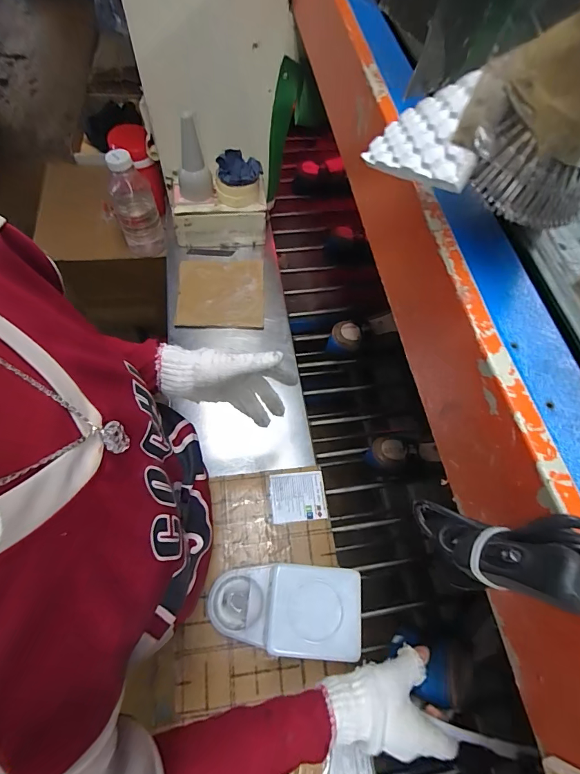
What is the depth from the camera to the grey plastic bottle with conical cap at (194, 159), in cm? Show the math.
Opposite edges: (187, 112), (198, 202)
Real size parallel to the image plane ~ 17.4 cm
Size in the image = sqrt((198 - 187)**2 + (202 - 112)**2) = 91 px
Focal length ~ 390 px
Depth = focal length * real size / size in the image = 390 * 17.4 / 91 = 74.6 cm
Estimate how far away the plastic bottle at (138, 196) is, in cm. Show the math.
Opposite edges: (115, 148), (151, 256)
Real size parallel to the image plane ~ 25.4 cm
Size in the image = sqrt((151 - 115)**2 + (256 - 148)**2) = 114 px
Depth = focal length * real size / size in the image = 390 * 25.4 / 114 = 86.9 cm
